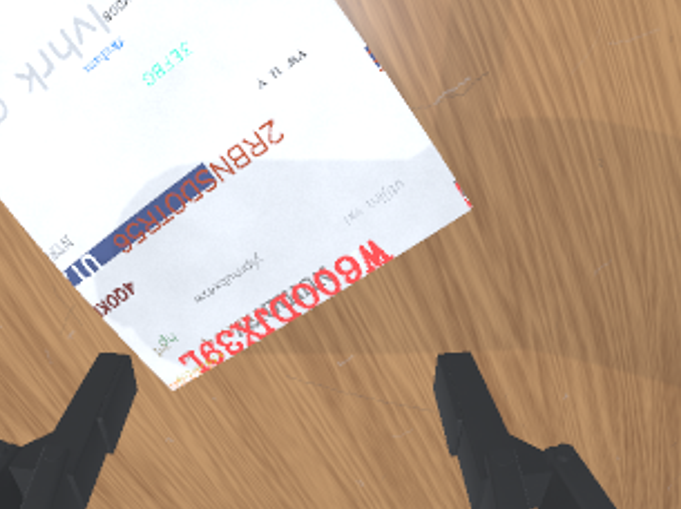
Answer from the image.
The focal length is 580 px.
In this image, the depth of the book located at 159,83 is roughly 16 cm.
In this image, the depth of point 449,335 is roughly 21 cm.
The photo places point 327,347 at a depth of 21 cm.
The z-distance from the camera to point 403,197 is 17 cm.
